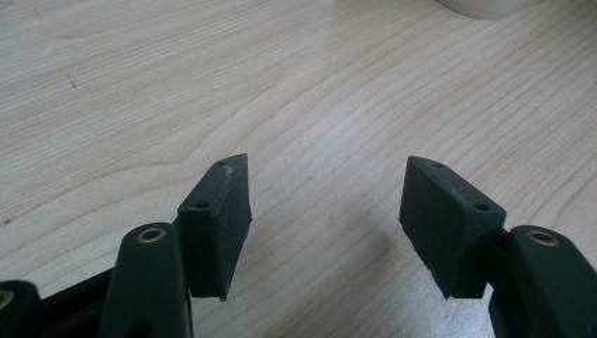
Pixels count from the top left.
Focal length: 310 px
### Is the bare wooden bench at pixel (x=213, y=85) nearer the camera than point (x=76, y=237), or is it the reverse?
point (x=76, y=237)

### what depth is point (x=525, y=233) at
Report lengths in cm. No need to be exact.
7 centimeters

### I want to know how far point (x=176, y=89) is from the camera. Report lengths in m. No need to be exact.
0.15 meters

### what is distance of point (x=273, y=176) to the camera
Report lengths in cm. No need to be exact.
13 centimeters

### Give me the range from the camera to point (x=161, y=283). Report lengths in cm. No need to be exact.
5 centimeters

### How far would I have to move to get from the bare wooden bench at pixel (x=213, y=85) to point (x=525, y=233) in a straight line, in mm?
137 millimeters

